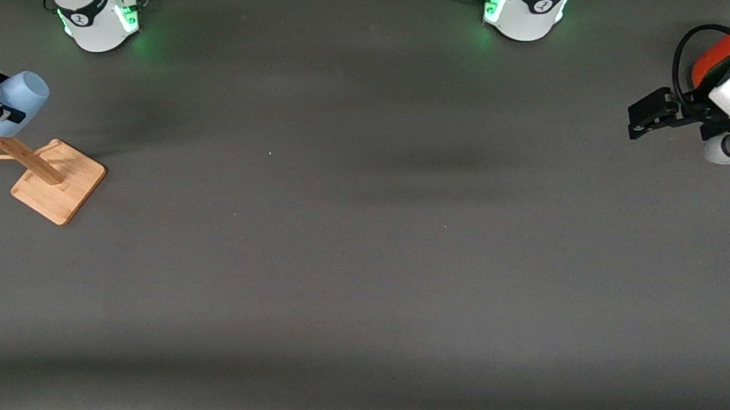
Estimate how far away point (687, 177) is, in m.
1.09
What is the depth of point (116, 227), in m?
1.10
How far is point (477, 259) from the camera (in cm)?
104.4
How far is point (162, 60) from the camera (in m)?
1.25
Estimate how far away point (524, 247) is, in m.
1.05
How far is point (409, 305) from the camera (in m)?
1.02
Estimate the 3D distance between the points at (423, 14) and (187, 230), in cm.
77.2
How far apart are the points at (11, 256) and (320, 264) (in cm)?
65.7
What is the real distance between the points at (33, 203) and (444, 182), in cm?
89.5
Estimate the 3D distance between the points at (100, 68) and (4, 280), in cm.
53.3
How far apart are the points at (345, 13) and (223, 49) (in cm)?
31.3
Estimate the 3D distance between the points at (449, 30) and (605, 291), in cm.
68.1
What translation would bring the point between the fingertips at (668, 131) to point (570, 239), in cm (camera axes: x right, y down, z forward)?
7.9, 17.2, 39.0
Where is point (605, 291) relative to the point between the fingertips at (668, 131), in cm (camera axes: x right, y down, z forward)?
12.9, 27.1, 35.2
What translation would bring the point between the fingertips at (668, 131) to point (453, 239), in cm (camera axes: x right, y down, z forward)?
-15.8, 17.3, 40.2
